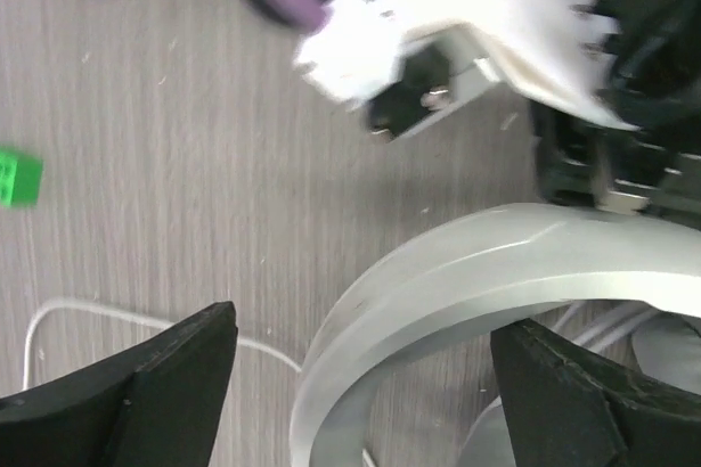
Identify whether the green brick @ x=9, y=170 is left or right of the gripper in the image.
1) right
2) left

2) left

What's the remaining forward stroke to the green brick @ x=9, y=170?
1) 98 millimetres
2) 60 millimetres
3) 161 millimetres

3) 161 millimetres

